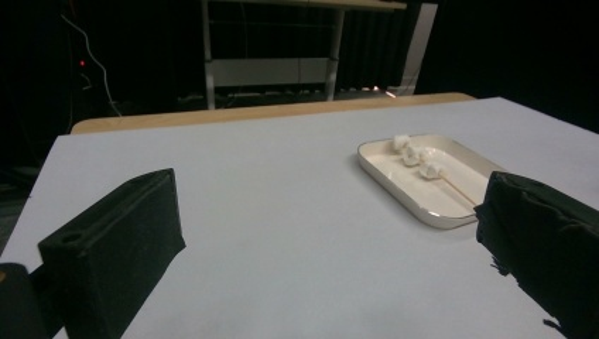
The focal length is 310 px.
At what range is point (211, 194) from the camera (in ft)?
0.99

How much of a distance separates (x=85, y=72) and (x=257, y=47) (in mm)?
922

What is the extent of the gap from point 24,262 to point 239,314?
0.16m

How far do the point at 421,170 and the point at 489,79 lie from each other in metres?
0.96

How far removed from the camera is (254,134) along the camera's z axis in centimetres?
42.1

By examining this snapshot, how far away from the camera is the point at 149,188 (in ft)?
0.25

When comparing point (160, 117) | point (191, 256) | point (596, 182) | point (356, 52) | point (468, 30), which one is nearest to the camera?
point (191, 256)

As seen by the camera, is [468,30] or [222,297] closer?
[222,297]

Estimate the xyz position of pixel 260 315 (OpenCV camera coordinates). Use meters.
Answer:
(-0.025, 0.095, 0.200)

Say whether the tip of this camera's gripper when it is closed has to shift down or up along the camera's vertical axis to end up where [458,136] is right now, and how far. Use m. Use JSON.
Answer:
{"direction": "up", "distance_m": 0.059}

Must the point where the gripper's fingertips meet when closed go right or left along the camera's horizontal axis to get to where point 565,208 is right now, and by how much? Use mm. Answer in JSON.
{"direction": "right", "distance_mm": 45}

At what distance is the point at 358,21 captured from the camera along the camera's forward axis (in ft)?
7.27

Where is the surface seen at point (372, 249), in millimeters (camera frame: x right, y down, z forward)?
(61, 67, 258)

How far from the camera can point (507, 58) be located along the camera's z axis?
3.339 ft

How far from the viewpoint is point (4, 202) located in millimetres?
1059

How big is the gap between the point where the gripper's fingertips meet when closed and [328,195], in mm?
205

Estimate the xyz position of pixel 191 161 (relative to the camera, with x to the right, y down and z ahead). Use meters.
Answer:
(-0.124, -0.009, 0.350)

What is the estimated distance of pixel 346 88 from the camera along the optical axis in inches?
97.35

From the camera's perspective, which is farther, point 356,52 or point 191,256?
point 356,52

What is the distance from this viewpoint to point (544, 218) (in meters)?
0.07

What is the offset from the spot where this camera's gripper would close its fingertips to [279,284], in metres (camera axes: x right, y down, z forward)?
(-0.024, 0.076, 0.108)

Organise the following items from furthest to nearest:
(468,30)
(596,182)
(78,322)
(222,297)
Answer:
(468,30) → (596,182) → (222,297) → (78,322)

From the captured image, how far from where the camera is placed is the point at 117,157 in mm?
345

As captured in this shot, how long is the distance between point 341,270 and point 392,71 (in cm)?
258.6

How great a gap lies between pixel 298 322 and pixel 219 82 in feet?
5.61

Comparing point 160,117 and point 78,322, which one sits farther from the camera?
point 160,117

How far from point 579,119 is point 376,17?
5.730ft
